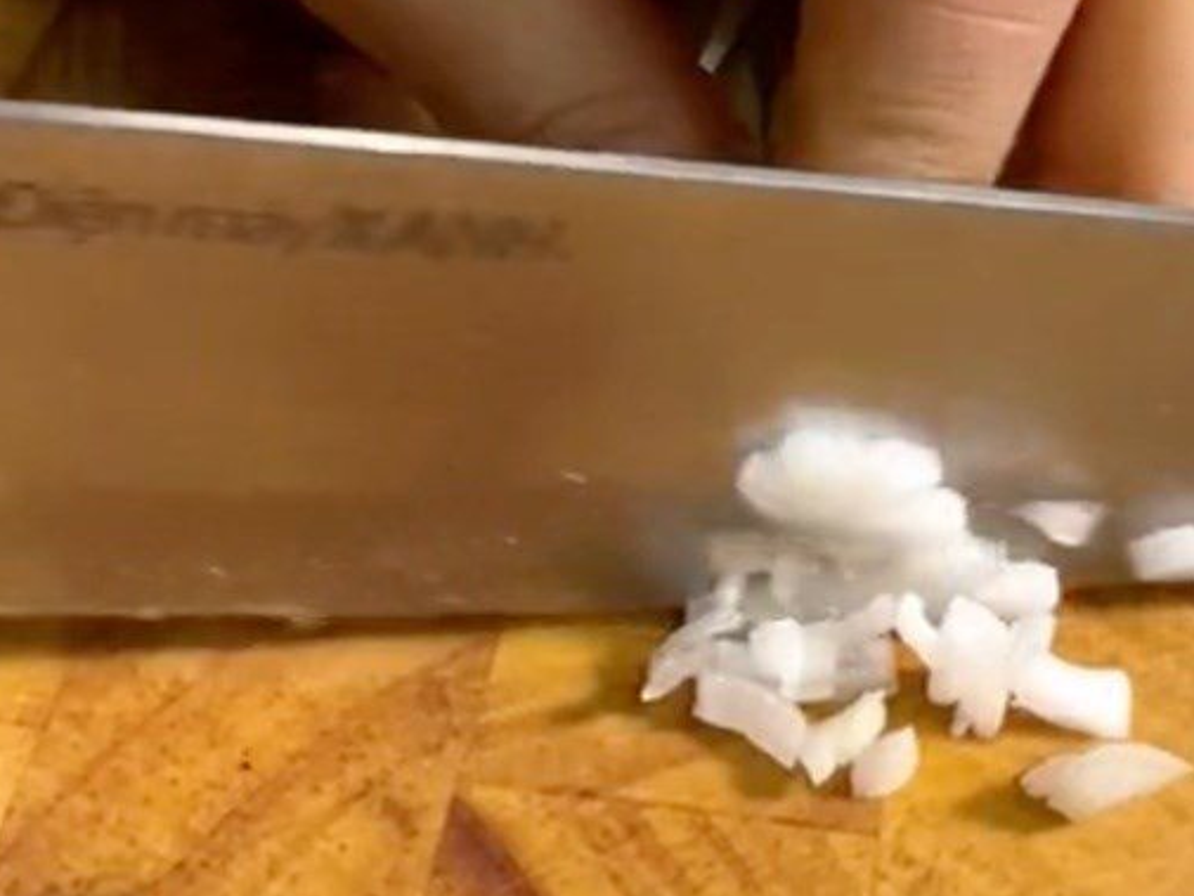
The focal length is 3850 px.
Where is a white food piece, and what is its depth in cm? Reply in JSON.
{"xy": [842, 481], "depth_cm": 30.0}
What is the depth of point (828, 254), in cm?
28.8
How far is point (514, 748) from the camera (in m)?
0.29
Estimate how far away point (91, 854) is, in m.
0.28
